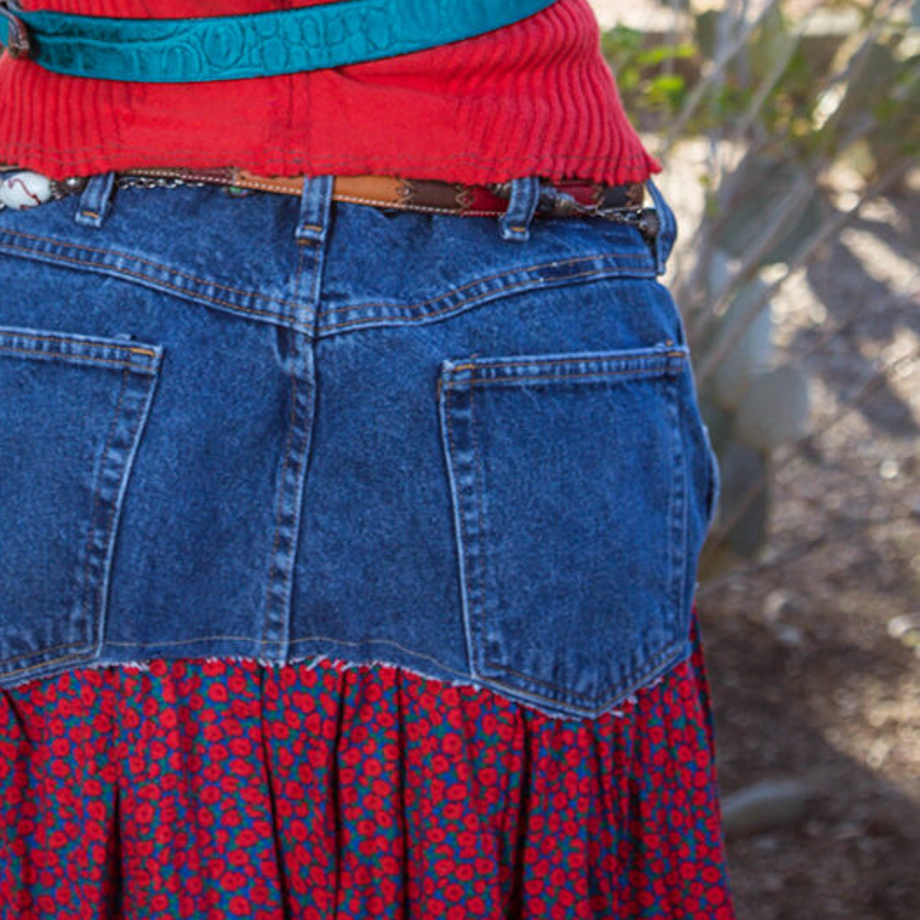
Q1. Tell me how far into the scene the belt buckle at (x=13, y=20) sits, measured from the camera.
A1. About 107.8 cm from the camera.

